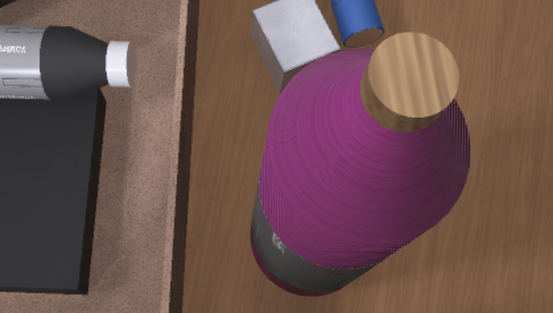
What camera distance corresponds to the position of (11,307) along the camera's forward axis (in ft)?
1.677

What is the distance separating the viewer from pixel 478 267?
1.781 feet

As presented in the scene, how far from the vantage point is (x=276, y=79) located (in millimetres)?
560

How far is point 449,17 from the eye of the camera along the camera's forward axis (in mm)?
596

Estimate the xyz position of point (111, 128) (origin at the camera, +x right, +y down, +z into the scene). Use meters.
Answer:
(-0.122, -0.021, 0.550)

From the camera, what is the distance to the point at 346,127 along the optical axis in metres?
0.270

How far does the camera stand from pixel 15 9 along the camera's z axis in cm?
57.1

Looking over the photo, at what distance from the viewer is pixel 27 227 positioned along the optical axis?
0.494m

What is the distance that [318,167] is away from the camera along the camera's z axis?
288 millimetres

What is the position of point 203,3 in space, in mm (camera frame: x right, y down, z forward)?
(-57, -121, 586)

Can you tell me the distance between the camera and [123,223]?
532 millimetres
